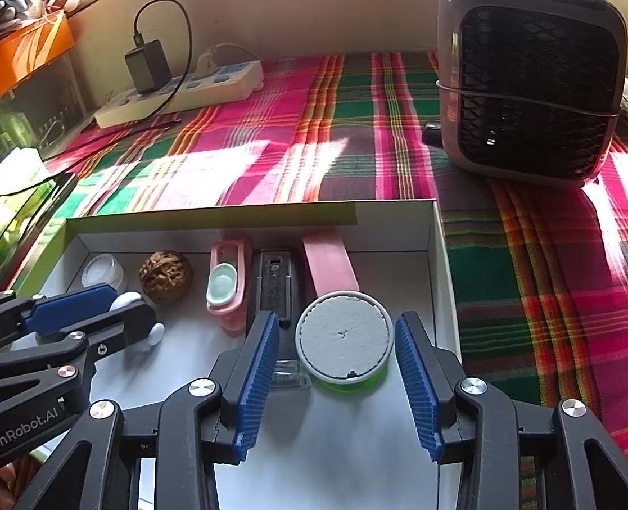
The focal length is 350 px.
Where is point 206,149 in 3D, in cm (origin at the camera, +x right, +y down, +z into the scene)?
(-9.8, -9.3, 29.0)

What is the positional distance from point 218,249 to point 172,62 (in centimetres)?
44.2

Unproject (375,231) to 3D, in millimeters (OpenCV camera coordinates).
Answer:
(30, -11, 165)

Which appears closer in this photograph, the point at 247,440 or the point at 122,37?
the point at 247,440

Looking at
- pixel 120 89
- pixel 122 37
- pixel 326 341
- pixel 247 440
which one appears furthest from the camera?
pixel 120 89

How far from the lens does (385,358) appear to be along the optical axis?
0.110 metres

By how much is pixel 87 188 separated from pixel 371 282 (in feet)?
0.988

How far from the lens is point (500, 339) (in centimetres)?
13.6

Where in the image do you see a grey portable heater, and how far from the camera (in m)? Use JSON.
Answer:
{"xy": [531, 82], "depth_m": 0.141}

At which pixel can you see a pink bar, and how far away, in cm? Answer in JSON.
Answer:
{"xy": [328, 267], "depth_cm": 14.7}

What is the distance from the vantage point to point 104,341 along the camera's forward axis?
0.127 metres

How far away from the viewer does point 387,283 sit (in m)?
0.162

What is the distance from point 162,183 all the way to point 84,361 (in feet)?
0.631

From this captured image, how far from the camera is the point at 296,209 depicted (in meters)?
0.164

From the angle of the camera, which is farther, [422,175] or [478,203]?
[422,175]

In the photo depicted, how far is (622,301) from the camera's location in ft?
0.418

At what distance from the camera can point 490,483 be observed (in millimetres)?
48

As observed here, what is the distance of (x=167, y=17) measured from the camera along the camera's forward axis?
1.308ft

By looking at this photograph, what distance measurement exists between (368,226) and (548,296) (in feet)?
0.324
